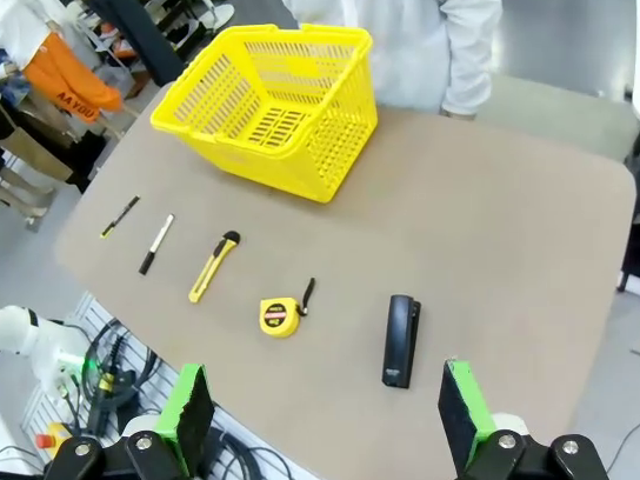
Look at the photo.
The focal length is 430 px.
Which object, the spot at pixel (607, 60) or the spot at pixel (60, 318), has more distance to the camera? spot at pixel (60, 318)
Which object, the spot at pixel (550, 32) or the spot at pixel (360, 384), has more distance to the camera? spot at pixel (550, 32)
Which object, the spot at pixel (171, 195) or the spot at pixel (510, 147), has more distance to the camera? spot at pixel (171, 195)
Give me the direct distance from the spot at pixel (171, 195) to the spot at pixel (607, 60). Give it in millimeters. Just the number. 2093
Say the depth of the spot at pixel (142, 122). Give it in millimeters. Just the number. 1089
